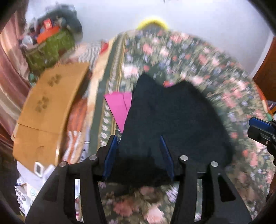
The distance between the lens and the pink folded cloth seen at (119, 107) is 9.9 inches.
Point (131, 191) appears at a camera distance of 6.6 inches.
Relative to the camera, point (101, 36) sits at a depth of 39.7 inches.
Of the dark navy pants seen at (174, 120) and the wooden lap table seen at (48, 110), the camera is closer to the dark navy pants.
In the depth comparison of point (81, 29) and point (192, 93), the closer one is point (192, 93).
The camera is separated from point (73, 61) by 18.2 inches.
